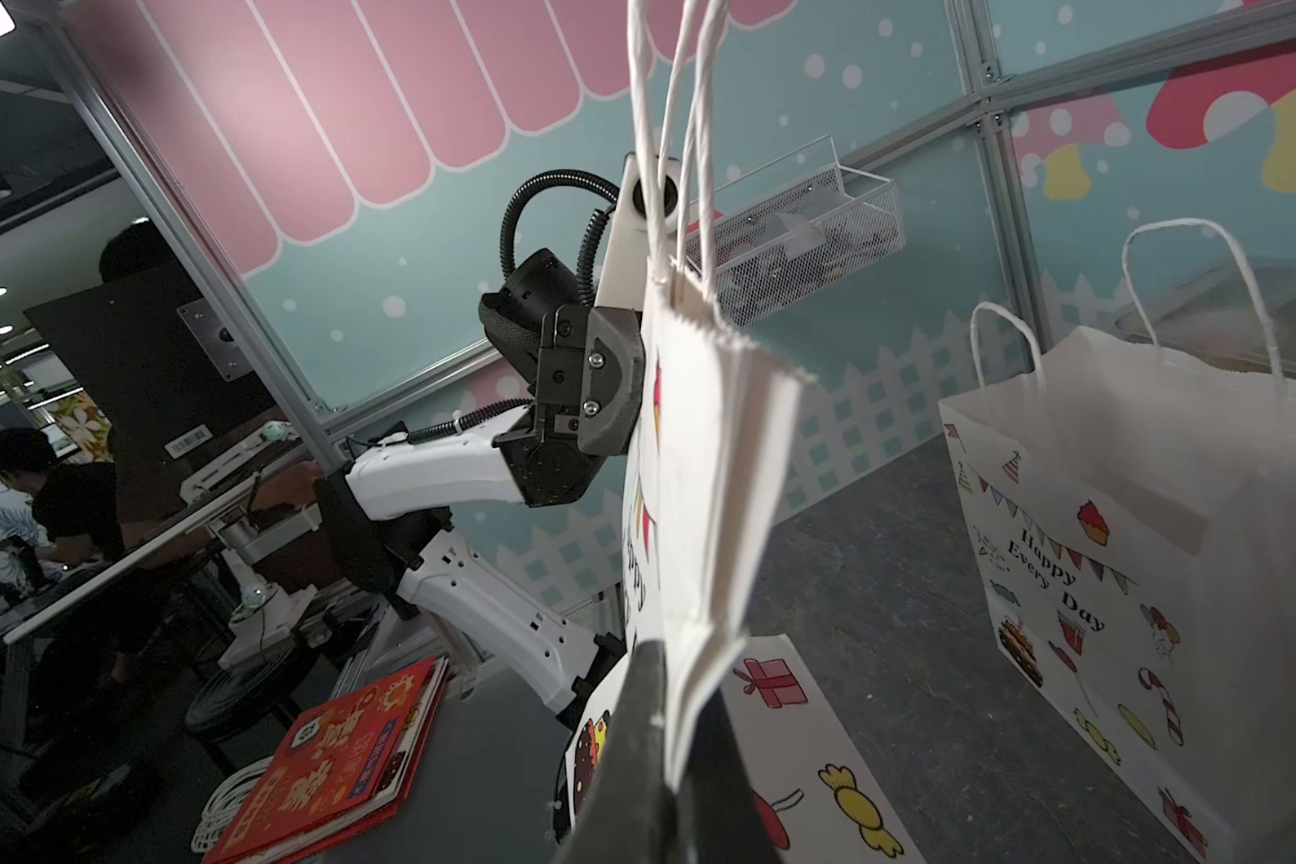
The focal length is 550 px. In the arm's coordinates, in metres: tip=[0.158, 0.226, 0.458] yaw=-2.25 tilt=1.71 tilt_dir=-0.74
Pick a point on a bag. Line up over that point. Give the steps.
Bag: pixel (1166, 574)
Where the gripper would land: below the image
Error right in the image ≈ 0.199 m
Error up in the image ≈ 0.167 m
Image right, in the arm's axes = (cos(yaw), sin(yaw)) = (cos(-2.25), sin(-2.25)) = (-0.628, -0.778)
Image up, in the arm's axes = (-sin(yaw), cos(yaw)) = (0.778, -0.628)
Move = error right * image right + error up * image up = 0.199 * (-0.628, -0.778) + 0.167 * (0.778, -0.628) = (0.005, -0.260) m
Target = tip + move = (0.158, 0.226) + (0.005, -0.260) = (0.163, -0.034) m
Length of the move = sqrt(0.005^2 + (-0.260)^2) = 0.260 m
Lined up before the move (within 0.02 m)? 0.260 >= 0.02, so no
